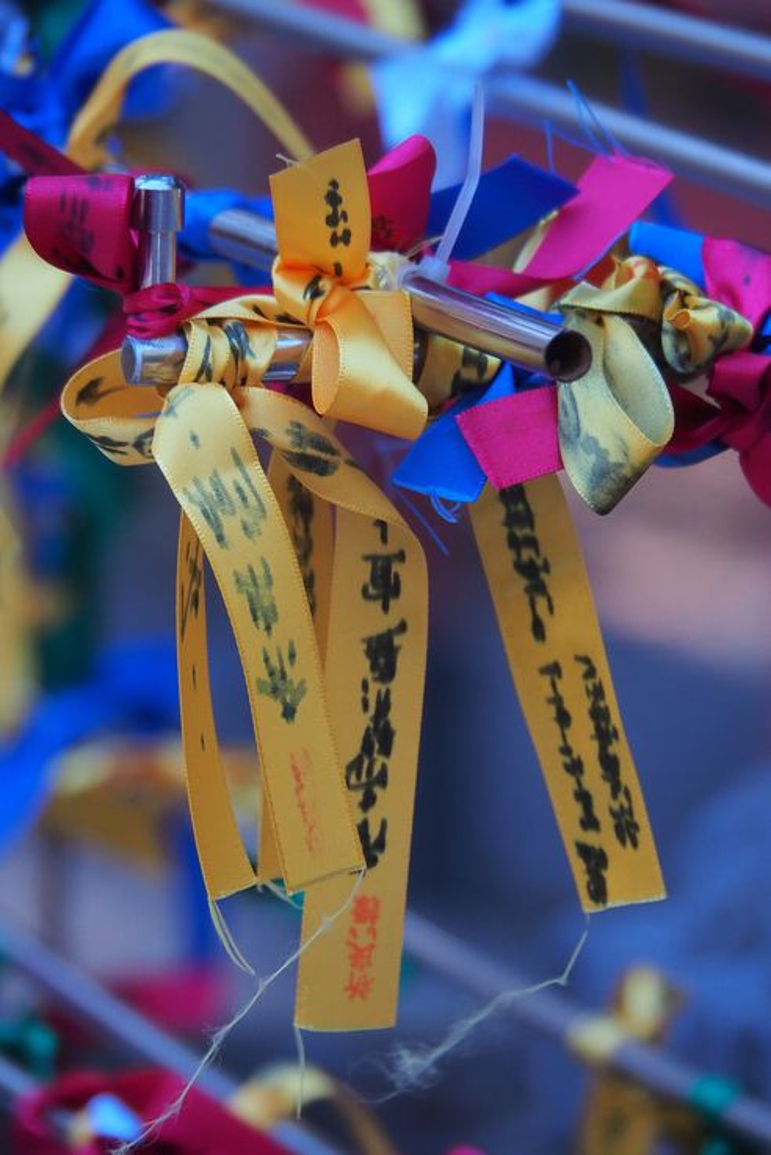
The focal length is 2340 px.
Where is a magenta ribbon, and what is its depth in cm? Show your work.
Position in the image: (558, 259)
Edges: (489, 478), (618, 155)
Apparent size = sqrt((618 - 489)^2 + (478 - 155)^2) = 348 px
Physical size ≈ 9.7 cm
Depth = focal length * physical size / apparent size = 2340 * 9.7 / 348 = 65.2 cm
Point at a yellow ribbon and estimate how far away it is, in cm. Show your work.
Position in the image: (566, 690)
Edges: (513, 486), (622, 903)
Apparent size = sqrt((622 - 513)^2 + (903 - 486)^2) = 431 px
Physical size ≈ 11.6 cm
Depth = focal length * physical size / apparent size = 2340 * 11.6 / 431 = 63.0 cm
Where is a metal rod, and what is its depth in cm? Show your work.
Position in the image: (434, 307)
Edges: (212, 223), (588, 364)
Apparent size = sqrt((588 - 212)^2 + (364 - 223)^2) = 402 px
Physical size ≈ 10.4 cm
Depth = focal length * physical size / apparent size = 2340 * 10.4 / 402 = 60.5 cm
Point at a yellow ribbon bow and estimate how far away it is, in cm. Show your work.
Position in the image: (295, 610)
Edges: (289, 171), (351, 1024)
Apparent size = sqrt((351 - 289)^2 + (1024 - 171)^2) = 855 px
Physical size ≈ 21.4 cm
Depth = focal length * physical size / apparent size = 2340 * 21.4 / 855 = 58.6 cm
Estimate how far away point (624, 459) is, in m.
0.594
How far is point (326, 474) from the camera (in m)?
0.601
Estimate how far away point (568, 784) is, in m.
0.633
